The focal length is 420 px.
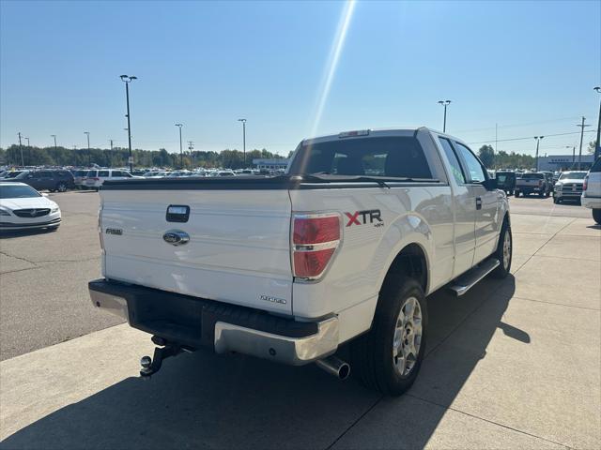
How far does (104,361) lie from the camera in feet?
12.5

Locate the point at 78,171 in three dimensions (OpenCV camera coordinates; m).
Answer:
(-21.69, -5.27, 41.31)

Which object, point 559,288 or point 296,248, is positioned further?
point 559,288

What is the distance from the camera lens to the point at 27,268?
7359 millimetres

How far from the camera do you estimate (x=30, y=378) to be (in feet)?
11.5

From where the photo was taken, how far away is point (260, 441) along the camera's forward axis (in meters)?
2.64

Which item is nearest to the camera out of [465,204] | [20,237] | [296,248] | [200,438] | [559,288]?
[296,248]

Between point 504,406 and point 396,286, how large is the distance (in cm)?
115

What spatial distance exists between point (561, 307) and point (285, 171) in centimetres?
375

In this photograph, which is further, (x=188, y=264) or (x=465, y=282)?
(x=465, y=282)

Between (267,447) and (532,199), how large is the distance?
31.1 meters

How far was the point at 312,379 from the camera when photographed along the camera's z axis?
11.3 ft

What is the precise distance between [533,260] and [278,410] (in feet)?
22.1

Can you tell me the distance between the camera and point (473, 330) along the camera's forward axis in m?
4.41

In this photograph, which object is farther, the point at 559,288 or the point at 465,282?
the point at 559,288

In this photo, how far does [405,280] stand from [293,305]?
111cm

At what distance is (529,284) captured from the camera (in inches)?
245

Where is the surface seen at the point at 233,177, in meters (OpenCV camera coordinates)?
(-0.43, -0.31, 2.73)

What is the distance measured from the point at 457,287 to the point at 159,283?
2858 millimetres

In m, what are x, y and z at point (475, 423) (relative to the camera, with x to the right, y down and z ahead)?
(1.16, 1.31, 2.80)

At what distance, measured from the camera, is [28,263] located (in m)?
7.75

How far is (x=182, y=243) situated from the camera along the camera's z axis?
108 inches

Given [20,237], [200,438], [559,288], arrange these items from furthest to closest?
1. [20,237]
2. [559,288]
3. [200,438]
